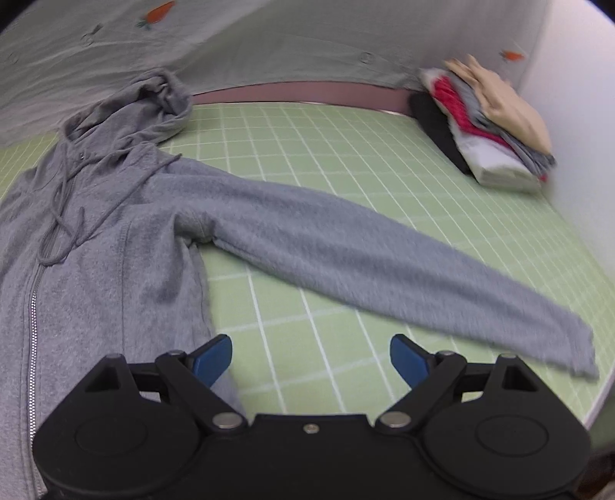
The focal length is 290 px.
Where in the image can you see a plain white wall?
(575, 77)

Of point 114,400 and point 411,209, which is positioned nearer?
point 114,400

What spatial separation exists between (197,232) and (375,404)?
7.45 inches

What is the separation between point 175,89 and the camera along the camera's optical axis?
343 mm

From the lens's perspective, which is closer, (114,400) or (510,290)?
(114,400)

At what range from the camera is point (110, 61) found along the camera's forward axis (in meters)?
0.307

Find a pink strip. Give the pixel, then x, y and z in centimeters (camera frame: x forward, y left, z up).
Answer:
(307,93), at (52.2, 1.4, 34.7)

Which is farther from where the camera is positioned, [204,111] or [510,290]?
[204,111]

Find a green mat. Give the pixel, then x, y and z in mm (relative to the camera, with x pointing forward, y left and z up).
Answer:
[383, 162], at (415, -107, 151)

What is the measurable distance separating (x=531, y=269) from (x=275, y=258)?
1.179 feet

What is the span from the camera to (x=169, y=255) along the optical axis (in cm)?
19.5

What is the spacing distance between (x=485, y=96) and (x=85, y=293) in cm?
65.9

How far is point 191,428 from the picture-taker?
48mm

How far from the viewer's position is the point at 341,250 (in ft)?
0.804

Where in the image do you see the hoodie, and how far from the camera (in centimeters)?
(99, 245), 19.3 centimeters

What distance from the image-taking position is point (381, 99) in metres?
0.580

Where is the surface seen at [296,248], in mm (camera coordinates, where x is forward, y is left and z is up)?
(242, 15, 10)

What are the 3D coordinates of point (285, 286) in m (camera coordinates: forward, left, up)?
(0.227, 0.023, -0.021)

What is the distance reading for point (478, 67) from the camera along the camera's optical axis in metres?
0.440

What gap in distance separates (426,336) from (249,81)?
527 mm

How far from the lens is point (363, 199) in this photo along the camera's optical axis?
33.5cm
